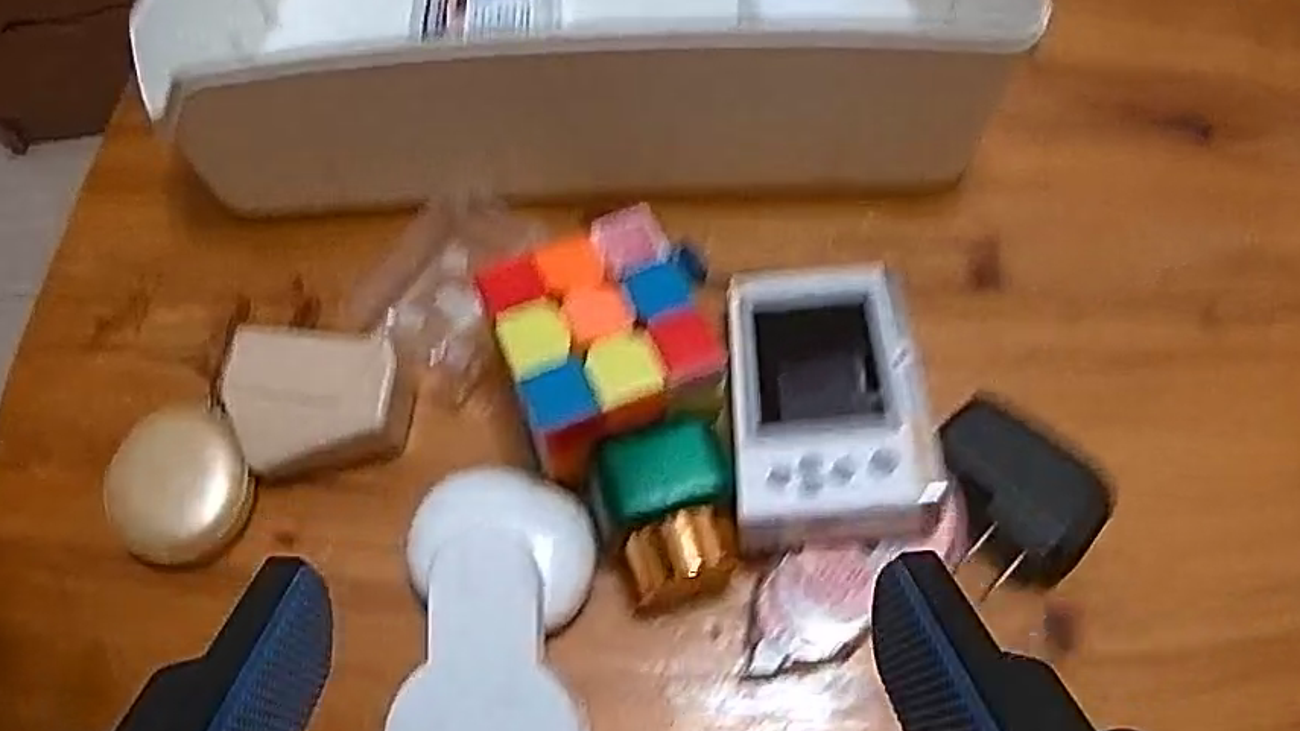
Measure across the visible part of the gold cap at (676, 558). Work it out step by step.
Real span ≈ 3.0 cm
Edges: (629, 574), (737, 538)
Span in the image = √((737 - 629)² + (574 - 538)²) = 114 px
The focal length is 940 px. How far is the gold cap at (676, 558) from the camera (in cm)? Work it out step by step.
Depth = focal length · real span / span in the image = 940 · 3.0 / 114 = 24.7 cm
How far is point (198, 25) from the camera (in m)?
0.33
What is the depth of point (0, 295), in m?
1.15
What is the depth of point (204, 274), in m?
0.33
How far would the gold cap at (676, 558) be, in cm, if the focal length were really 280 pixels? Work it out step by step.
Depth = focal length · real span / span in the image = 280 · 3.0 / 114 = 7.4 cm
